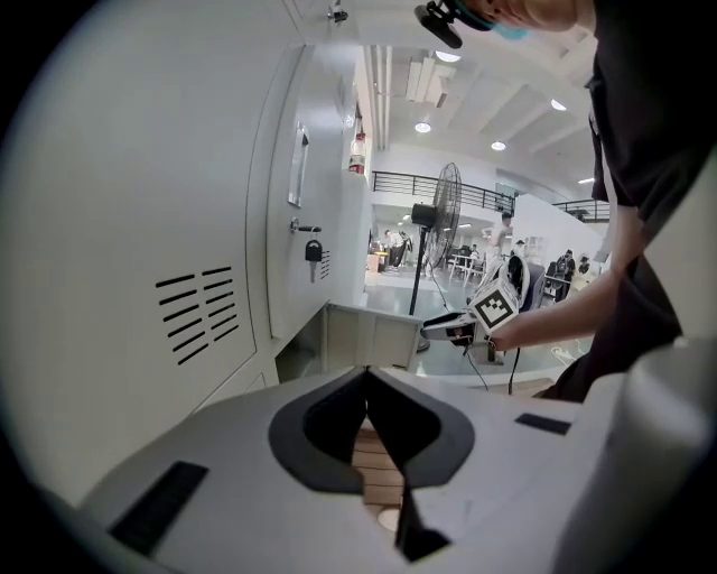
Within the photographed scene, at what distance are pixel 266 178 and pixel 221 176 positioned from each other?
0.06 meters

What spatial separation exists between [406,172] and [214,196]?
256.74 inches

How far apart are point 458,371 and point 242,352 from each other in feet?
4.66

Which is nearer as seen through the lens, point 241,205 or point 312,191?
point 241,205

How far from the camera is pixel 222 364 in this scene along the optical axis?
4.63 inches

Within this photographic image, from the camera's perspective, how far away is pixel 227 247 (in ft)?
0.39

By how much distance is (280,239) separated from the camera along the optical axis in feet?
0.58

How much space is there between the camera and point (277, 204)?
0.548ft

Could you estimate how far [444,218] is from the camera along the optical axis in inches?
39.06

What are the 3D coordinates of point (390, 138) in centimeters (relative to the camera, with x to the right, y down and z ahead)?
(97.4, -506.7, 471.6)

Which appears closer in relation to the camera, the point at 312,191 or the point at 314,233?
the point at 314,233

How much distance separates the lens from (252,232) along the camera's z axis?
0.15m

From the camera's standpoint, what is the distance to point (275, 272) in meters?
0.18

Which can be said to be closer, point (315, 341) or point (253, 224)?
point (253, 224)

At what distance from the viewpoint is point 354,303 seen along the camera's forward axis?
1.885 feet

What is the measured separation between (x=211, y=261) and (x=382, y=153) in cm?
675.7

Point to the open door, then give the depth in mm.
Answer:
[376,336], 432 mm

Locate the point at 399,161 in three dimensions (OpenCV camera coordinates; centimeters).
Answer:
(128.0, -424.6, 500.5)
